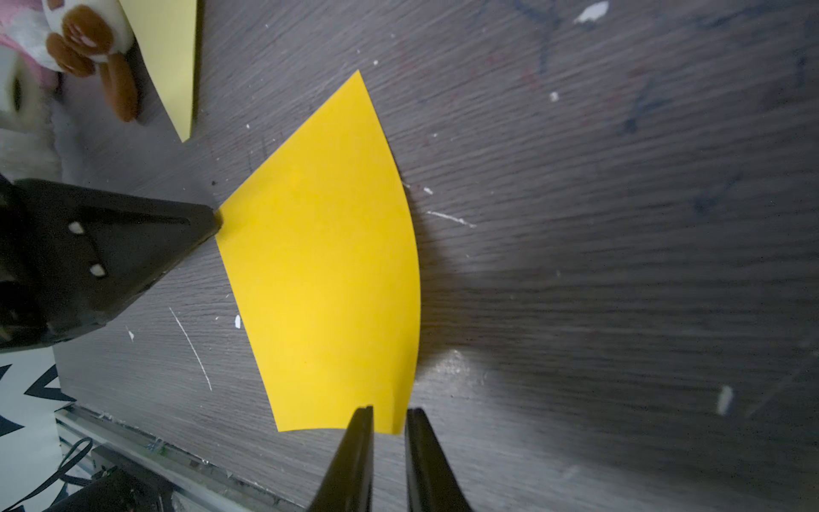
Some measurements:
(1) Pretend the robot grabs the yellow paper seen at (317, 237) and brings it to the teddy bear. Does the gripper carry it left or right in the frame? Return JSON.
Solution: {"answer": "left"}
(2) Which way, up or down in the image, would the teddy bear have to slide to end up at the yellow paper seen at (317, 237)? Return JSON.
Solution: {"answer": "down"}
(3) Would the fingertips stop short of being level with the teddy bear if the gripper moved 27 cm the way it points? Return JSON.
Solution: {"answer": false}
